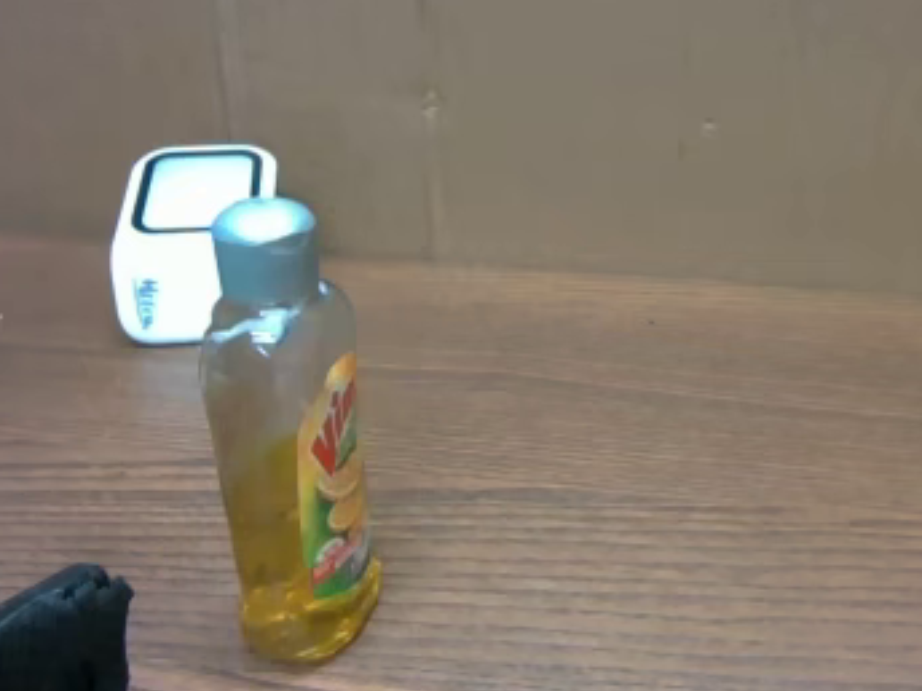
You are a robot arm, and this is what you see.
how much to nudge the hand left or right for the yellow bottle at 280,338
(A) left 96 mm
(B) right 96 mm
A
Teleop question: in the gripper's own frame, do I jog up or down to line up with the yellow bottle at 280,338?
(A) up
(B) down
B
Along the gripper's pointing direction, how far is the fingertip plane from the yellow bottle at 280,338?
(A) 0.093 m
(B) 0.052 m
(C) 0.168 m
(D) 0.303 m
C
